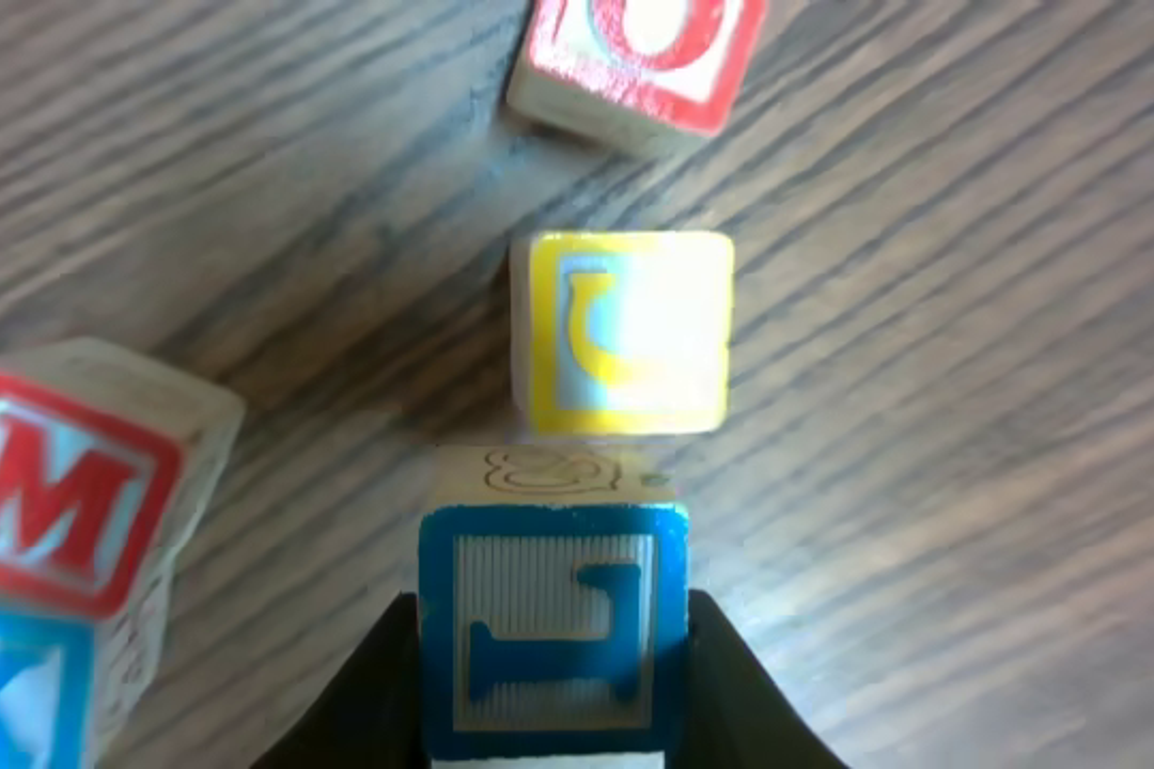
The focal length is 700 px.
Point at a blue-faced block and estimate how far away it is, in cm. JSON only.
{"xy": [554, 622], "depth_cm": 7.6}
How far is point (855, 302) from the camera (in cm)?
13.8
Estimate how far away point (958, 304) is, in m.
0.141
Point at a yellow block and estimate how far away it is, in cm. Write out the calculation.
Location: (625, 330)
Opposite edges: (622, 231), (622, 436)
Apparent size = 436 - 231 = 205 px
Real size ≈ 3.0 cm
Distance = focal length × real size / apparent size = 700 × 3.0 / 205 = 10.2 cm
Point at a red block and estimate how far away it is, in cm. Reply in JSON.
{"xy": [640, 54], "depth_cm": 9.5}
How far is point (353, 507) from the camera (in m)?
0.134
